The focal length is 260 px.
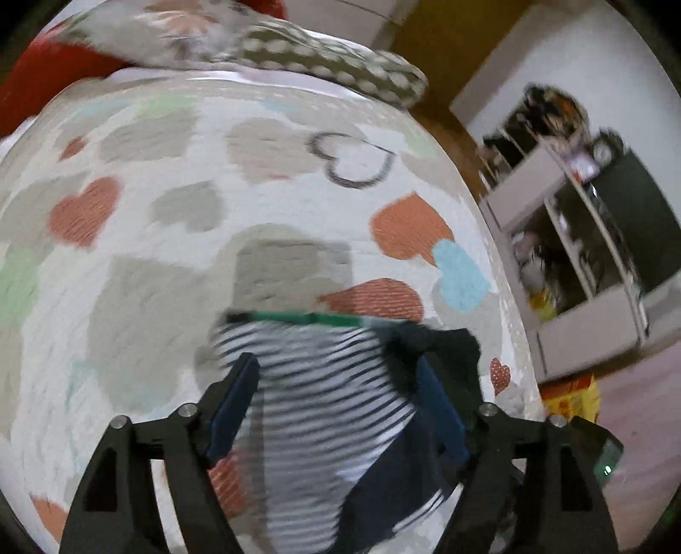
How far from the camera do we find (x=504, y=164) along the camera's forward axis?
1.603 m

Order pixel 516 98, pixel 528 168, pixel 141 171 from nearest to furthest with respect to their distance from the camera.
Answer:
pixel 141 171, pixel 528 168, pixel 516 98

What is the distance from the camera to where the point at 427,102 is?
2.210 m

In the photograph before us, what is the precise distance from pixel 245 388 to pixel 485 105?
2.962 m

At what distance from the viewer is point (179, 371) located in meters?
0.144

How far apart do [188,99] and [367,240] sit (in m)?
0.326

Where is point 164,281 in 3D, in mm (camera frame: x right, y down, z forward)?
(-129, -4, 164)

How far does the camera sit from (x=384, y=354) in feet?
0.513

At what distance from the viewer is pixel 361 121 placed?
0.369 m

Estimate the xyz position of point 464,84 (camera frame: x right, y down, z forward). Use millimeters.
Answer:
(1381, -2197, 1959)

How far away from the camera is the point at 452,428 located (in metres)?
0.072

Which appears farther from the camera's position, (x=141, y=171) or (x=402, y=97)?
(x=402, y=97)

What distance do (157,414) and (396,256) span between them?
246 mm

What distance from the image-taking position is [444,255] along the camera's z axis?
0.920 feet

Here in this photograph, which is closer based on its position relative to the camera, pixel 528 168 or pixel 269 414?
pixel 269 414

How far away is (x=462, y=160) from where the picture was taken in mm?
1869

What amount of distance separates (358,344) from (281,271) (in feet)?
0.292
